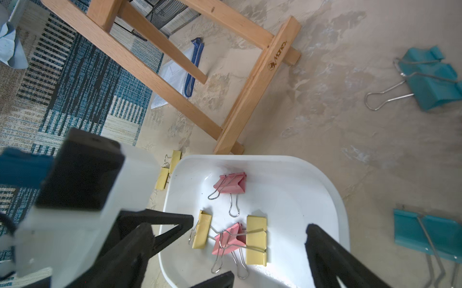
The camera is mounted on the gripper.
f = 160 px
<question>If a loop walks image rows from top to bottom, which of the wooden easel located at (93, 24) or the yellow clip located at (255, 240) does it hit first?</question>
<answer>The wooden easel.</answer>
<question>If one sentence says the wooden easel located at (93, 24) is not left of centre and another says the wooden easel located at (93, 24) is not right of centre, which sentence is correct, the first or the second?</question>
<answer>The second.</answer>
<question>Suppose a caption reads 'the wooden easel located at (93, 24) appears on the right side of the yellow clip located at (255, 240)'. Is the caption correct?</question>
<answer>No.</answer>
